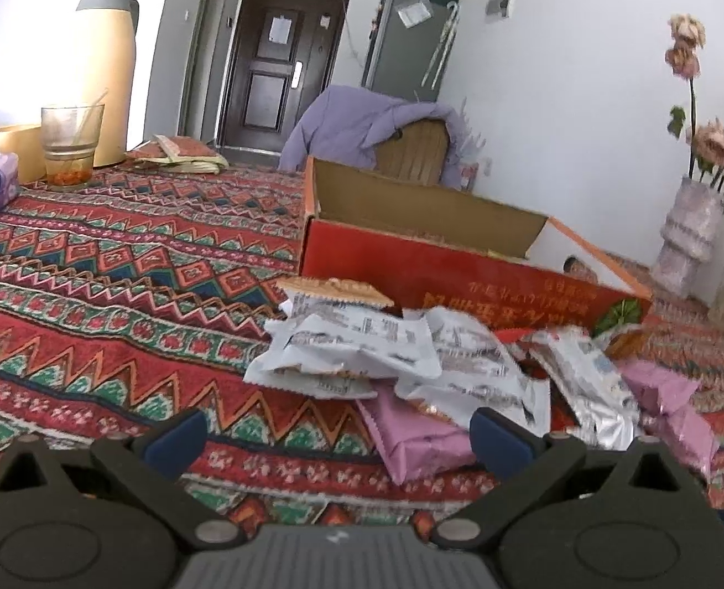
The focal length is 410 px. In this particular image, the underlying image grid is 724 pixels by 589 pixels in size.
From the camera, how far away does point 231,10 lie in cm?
345.3

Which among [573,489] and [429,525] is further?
[429,525]

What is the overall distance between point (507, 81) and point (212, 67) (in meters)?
3.030

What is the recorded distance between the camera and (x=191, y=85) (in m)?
3.219

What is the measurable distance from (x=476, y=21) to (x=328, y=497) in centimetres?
284.6

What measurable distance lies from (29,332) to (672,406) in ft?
1.423

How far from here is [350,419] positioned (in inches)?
8.11

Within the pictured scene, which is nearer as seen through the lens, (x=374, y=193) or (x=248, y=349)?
(x=248, y=349)

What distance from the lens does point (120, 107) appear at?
0.487 meters

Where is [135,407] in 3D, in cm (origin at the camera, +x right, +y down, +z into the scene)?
(-10.8, 5.4, 17.2)

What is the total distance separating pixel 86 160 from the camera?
1.330ft

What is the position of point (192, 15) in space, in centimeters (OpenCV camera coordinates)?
(-127.3, -218.4, 247.1)

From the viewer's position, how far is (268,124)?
14.147ft

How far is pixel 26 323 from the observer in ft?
0.637

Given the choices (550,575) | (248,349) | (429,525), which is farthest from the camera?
(248,349)

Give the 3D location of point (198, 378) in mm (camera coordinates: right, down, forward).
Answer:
(-86, 44, 203)

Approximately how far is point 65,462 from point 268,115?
478.1 centimetres

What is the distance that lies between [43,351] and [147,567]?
203 mm

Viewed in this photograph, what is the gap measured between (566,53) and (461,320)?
5.233 feet

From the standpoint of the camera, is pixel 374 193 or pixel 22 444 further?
pixel 374 193

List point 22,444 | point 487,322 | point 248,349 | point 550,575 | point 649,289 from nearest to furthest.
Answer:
point 550,575
point 22,444
point 248,349
point 487,322
point 649,289

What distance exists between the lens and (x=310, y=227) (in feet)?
0.840

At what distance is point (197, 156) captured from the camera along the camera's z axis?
1.796ft
